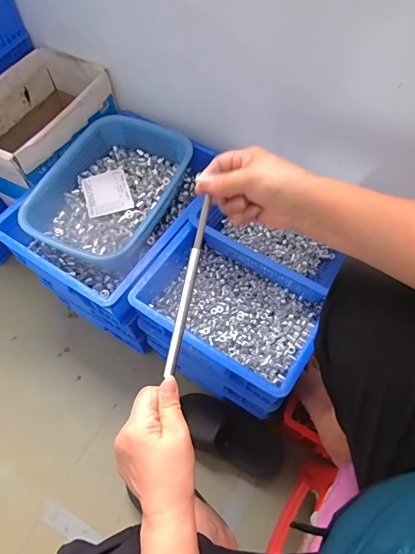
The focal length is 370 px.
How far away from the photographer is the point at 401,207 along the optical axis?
0.35 metres

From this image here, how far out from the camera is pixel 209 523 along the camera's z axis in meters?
0.61

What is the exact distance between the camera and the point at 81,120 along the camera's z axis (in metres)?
0.78

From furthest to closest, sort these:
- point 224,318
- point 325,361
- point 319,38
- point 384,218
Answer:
point 224,318
point 319,38
point 325,361
point 384,218

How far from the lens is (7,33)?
80.6 centimetres

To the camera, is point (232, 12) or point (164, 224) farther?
point (164, 224)

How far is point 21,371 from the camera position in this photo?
2.922 feet

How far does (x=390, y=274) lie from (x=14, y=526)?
831mm

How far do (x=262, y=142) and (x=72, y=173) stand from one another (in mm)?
410

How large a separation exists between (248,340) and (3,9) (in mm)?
849

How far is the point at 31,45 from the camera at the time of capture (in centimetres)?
86.3

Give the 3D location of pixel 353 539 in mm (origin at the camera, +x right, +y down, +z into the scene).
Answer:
(131, 236, 335)

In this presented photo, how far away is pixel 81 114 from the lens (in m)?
0.78

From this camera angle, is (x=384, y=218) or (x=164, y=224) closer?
(x=384, y=218)

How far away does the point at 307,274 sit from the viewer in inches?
28.47

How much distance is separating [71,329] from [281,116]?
69.0 centimetres

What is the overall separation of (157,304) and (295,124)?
43.0 cm

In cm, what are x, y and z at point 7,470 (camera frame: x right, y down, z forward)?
(-41.3, 39.7, 76.6)

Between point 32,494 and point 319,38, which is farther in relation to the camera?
point 32,494

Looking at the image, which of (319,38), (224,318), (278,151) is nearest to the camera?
(319,38)

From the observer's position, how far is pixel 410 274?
1.189 ft

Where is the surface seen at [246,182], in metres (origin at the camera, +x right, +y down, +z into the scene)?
(0.039, -0.093, 0.368)

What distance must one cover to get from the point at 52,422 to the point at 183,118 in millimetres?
734
